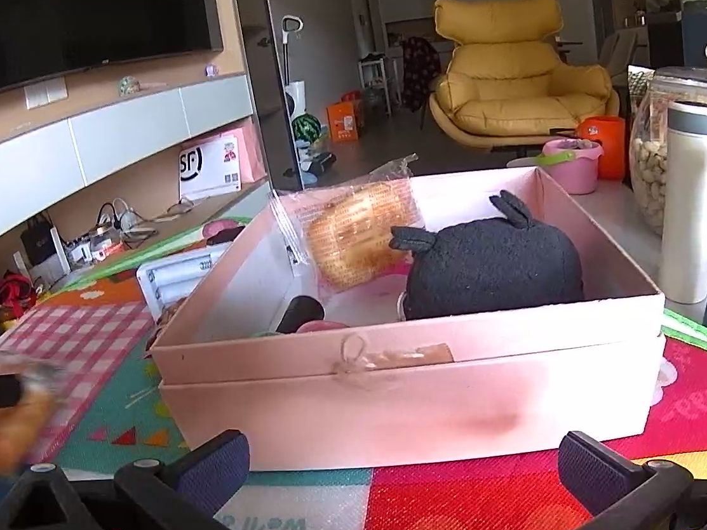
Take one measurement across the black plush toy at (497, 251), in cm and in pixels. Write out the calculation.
True size ≈ 7.4 cm
Edge pixels: (411, 262), (572, 242)
Size in pixels = √((572 − 411)² + (262 − 242)²) = 162 px
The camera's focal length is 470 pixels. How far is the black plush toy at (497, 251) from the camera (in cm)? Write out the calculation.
Depth = focal length × true size / size in pixels = 470 × 7.4 / 162 = 21.5 cm
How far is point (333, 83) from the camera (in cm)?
401.5
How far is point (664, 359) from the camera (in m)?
0.223
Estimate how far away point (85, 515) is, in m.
0.062
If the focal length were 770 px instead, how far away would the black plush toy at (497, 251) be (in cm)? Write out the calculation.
Depth = focal length × true size / size in pixels = 770 × 7.4 / 162 = 35.2 cm
